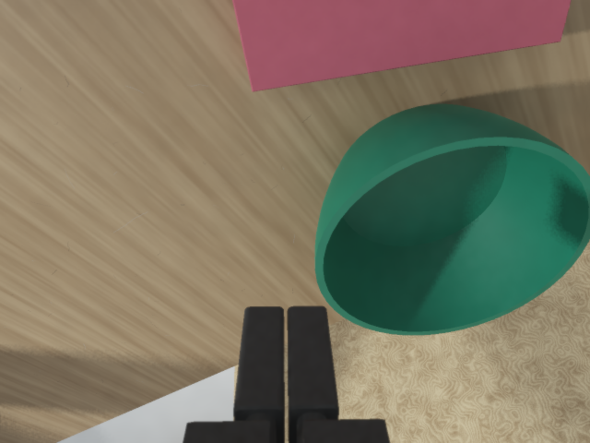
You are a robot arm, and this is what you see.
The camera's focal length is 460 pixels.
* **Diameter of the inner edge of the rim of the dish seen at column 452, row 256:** 104 millimeters
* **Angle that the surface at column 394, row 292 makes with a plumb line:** 16 deg
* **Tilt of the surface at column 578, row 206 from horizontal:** 83 deg
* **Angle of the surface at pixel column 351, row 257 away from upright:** 20 deg
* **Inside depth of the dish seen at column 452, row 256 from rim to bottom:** 45 millimeters
